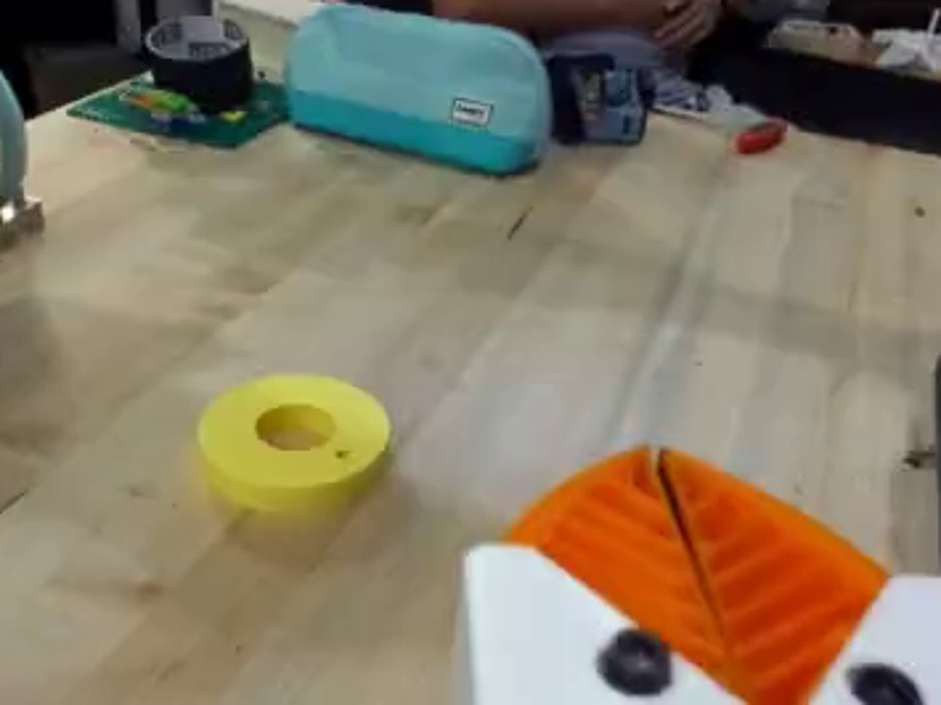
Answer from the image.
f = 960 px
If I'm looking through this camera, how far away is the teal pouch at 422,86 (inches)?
The teal pouch at 422,86 sits about 30.1 in away.

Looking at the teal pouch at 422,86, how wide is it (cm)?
Something like 10.1 cm.

